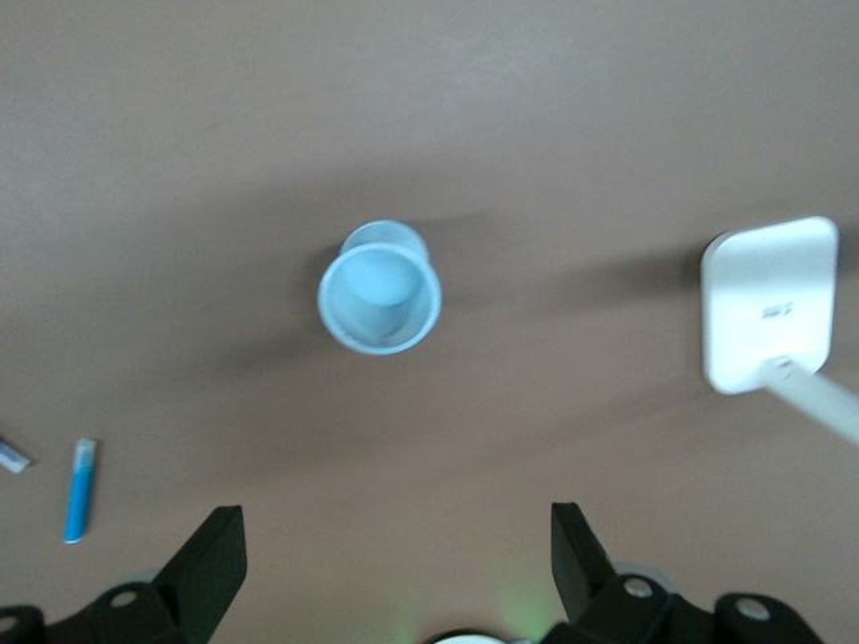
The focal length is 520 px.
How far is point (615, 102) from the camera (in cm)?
43.6
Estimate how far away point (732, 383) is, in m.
0.521
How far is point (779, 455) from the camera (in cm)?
57.7
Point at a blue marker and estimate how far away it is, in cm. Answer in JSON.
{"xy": [85, 450], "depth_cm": 53.3}
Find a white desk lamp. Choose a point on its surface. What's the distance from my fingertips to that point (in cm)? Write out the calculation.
Where the fingertips would meet: pixel (398, 513), depth ≈ 16.4 cm
White desk lamp: pixel (768, 275), depth ≈ 48.0 cm
Ahead = object depth - fingertip depth = 48.0 - 16.4 = 31.6 cm
Right of the fingertips ≈ 32.4 cm
Down from the fingertips ≈ -10.5 cm
Total distance = sqrt(ahead^2 + right^2 + down^2) = sqrt(31.6^2 + 32.4^2 + (-10.5)^2) = 46.5 cm
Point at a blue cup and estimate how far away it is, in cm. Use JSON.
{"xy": [380, 289], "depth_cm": 47.7}
